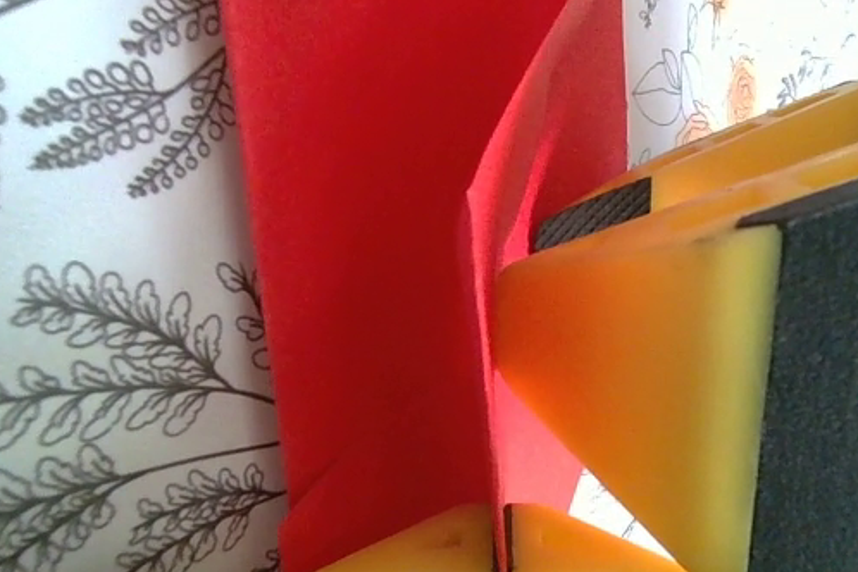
how much do i slide the jaws over and up or down so they're lined up on the red paper seen at (364,135)
Give it in meters.
Answer:
Move the gripper 0.017m left and 0.054m up.
How deep is the red paper seen at (364,135) relative to the fingertips, in the gripper's pointing direction, in meters?
Answer:
0.010m more.
